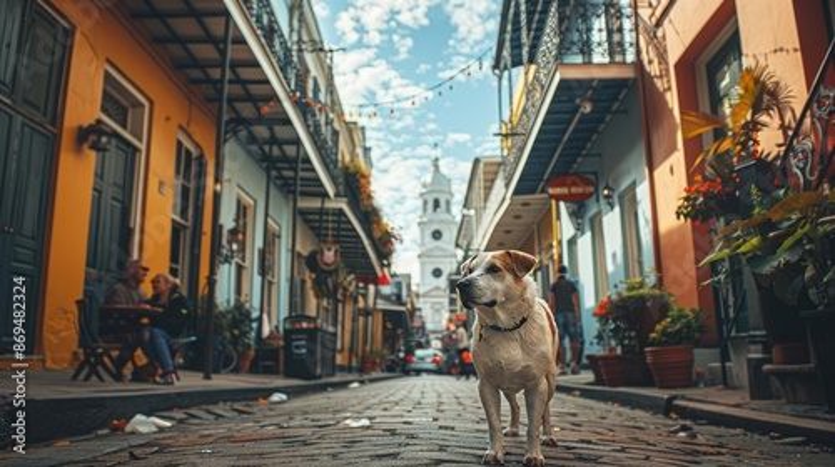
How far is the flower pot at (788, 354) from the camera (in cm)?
499.2
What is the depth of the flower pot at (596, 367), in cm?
877.3
